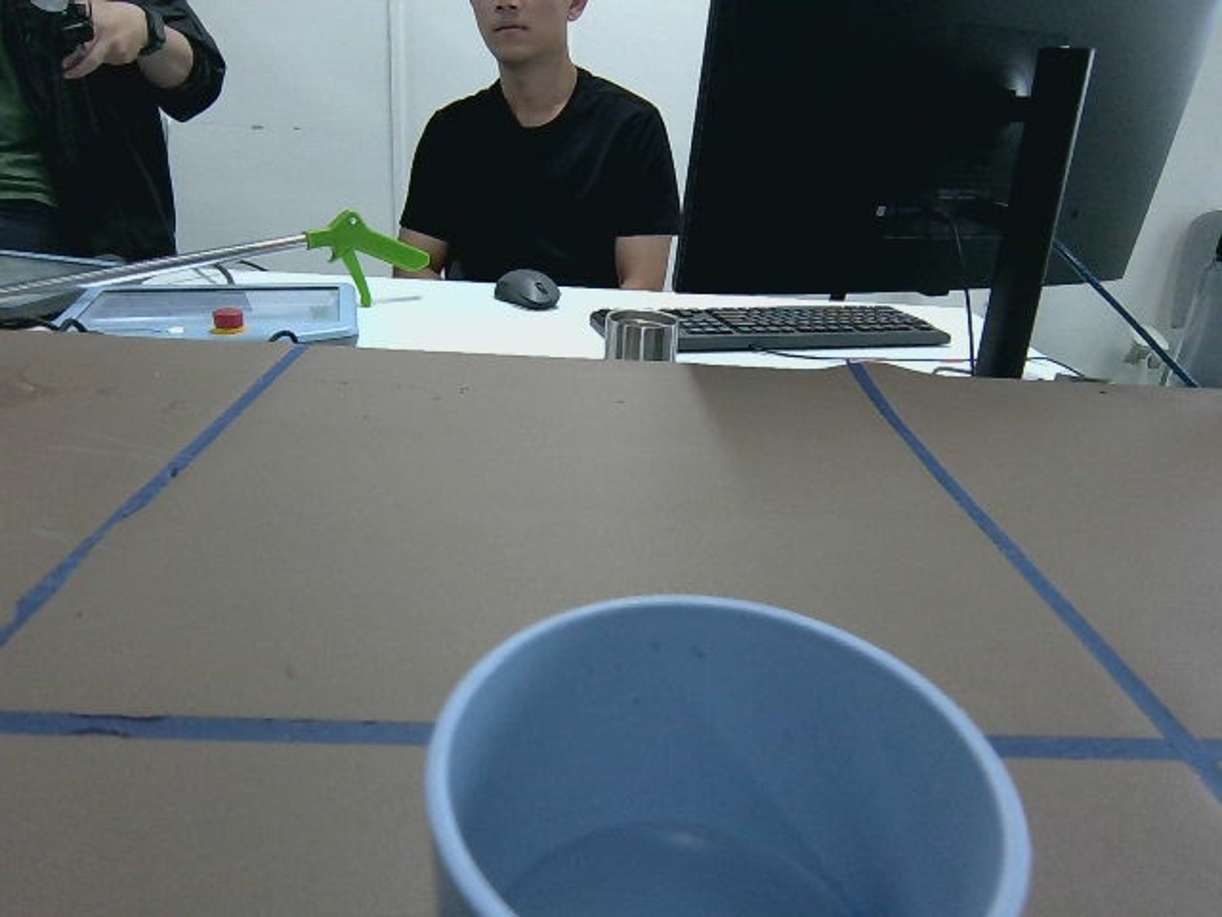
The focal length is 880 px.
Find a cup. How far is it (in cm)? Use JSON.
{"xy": [726, 765], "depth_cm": 15.9}
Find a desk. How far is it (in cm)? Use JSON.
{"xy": [459, 325], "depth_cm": 108.7}
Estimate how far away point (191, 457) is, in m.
0.450
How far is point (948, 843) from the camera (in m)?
0.124
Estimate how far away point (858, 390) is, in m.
0.613
